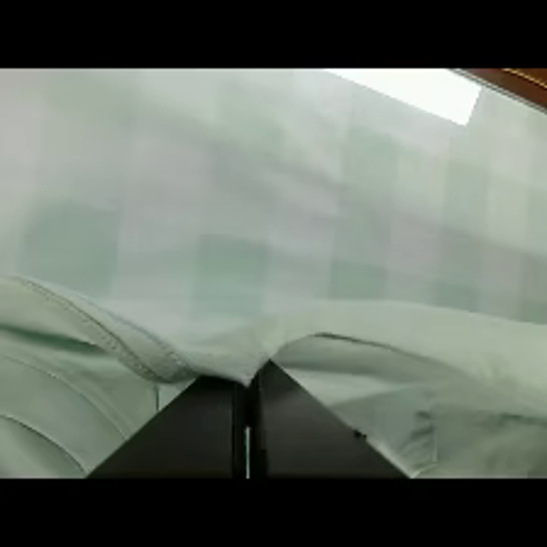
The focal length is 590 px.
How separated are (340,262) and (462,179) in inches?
4.27

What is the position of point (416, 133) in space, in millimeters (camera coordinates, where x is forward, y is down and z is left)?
(347, -89, -95)

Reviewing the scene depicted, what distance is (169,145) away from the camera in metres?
0.27

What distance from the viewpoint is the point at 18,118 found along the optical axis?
0.797ft

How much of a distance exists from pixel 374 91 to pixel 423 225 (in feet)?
0.27

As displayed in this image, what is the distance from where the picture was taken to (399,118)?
34.1 cm

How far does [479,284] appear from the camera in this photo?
1.200 feet

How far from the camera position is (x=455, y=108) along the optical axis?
363 millimetres

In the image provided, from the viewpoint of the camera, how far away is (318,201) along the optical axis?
1.023ft

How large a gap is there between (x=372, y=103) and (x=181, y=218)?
13.6cm

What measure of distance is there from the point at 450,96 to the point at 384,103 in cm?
5.4

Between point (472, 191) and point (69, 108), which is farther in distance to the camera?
point (472, 191)

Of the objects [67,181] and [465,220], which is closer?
[67,181]

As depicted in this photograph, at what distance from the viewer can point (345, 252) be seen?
1.046ft

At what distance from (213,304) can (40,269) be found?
0.262ft

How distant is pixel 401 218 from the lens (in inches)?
13.33

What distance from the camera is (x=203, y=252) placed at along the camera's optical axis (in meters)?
0.28

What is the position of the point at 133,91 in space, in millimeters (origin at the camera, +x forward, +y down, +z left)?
(267, -87, 55)

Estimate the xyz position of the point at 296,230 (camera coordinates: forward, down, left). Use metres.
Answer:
(0.305, -0.027, -0.022)

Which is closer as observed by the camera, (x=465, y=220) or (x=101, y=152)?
(x=101, y=152)

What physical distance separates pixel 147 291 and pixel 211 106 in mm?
96
